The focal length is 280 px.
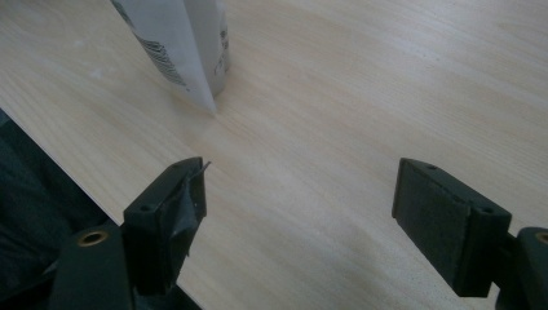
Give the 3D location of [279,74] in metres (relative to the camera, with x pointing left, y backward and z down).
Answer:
(-0.004, -0.181, -0.052)

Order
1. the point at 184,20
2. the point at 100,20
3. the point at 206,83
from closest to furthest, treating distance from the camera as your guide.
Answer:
1. the point at 184,20
2. the point at 206,83
3. the point at 100,20

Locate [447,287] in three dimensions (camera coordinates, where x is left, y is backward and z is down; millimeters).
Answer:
(-71, -114, 54)

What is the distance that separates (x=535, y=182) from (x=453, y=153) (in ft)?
0.125

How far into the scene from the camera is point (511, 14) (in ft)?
0.658

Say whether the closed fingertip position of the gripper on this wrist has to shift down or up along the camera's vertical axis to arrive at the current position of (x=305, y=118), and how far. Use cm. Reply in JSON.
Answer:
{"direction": "up", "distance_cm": 2.8}

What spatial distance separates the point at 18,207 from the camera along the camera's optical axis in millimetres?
249

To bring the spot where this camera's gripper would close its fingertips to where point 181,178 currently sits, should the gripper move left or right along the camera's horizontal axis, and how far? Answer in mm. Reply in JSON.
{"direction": "left", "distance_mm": 35}

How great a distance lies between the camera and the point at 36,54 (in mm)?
203

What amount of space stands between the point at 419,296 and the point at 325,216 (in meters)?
0.049

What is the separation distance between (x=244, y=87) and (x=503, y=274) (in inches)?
5.92

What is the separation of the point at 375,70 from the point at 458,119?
0.056 meters

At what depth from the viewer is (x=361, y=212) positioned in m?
0.132

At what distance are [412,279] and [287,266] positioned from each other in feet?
0.172

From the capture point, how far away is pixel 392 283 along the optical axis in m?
0.116

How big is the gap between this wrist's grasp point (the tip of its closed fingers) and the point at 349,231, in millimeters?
42

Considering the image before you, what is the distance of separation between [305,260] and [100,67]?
18.5cm

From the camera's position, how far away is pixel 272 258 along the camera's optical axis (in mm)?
124

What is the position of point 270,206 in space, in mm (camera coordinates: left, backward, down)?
(1, -136, 25)

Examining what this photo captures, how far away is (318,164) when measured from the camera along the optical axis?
0.147 meters

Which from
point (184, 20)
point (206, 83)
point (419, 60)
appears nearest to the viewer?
point (184, 20)

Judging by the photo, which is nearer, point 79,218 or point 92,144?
point 92,144

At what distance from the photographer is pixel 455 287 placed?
0.228ft

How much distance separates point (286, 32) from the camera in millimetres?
201

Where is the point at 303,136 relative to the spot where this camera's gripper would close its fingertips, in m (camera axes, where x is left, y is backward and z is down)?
(-0.008, -0.044, -0.017)

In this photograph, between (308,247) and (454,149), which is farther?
(454,149)

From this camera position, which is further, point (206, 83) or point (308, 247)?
point (206, 83)
